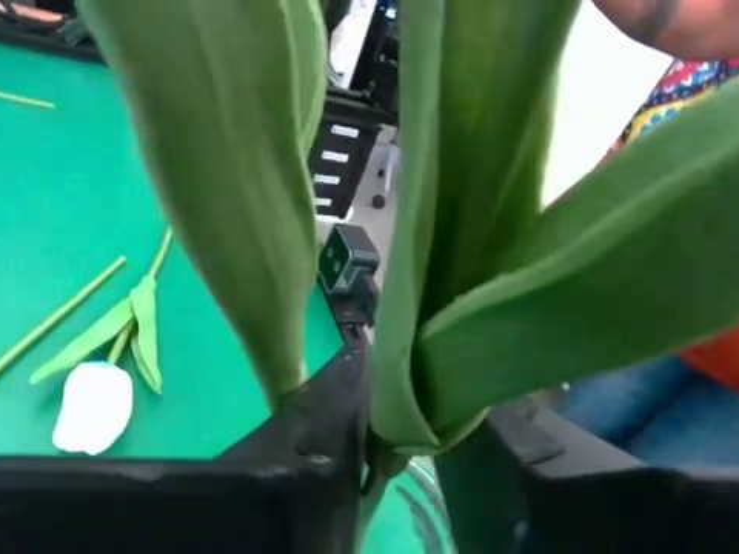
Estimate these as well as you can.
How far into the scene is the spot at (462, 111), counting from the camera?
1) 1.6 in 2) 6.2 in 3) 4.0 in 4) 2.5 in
4) 2.5 in
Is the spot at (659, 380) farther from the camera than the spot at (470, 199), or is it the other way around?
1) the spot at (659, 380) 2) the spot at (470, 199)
1) the spot at (659, 380)
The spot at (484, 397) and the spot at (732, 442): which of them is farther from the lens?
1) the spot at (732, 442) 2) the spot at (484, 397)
1) the spot at (732, 442)
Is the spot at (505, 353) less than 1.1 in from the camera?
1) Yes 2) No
2) No
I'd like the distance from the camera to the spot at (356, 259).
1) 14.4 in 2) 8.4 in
1) 14.4 in
